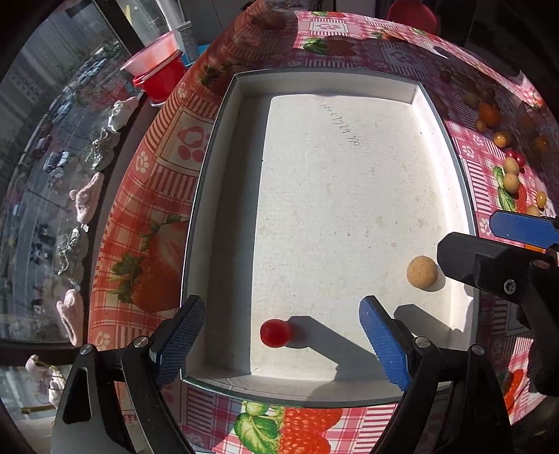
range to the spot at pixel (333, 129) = 19 cm
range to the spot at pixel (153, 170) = 16 cm
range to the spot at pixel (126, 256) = 14 cm
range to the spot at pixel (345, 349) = 14 cm
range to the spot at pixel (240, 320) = 15 cm
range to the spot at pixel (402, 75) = 21 cm
